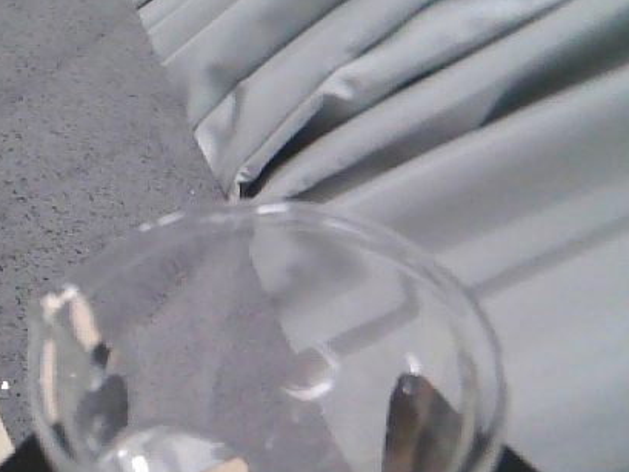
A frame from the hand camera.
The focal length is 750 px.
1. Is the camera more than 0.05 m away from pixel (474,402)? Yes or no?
Yes
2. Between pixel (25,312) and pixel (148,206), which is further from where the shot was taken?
pixel (148,206)
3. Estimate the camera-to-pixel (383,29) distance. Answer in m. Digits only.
0.566
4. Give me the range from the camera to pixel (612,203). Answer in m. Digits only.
0.579
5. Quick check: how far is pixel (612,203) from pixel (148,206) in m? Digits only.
0.344
